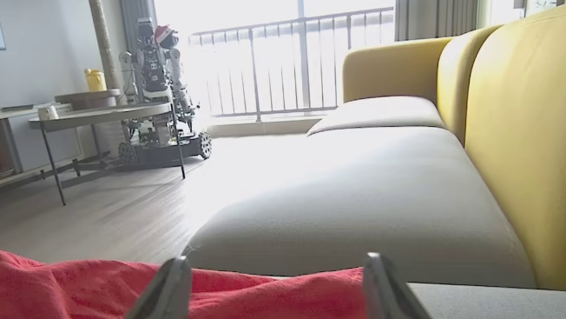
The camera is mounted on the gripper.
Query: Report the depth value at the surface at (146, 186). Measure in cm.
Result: ~264.1cm
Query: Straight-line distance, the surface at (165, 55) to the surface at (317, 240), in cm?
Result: ~278.6cm
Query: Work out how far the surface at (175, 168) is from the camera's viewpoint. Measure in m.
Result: ~3.103m
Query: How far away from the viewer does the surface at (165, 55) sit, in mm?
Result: ~3172mm
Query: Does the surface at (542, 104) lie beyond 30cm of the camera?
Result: Yes
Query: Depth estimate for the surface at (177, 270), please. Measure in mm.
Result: ~98mm
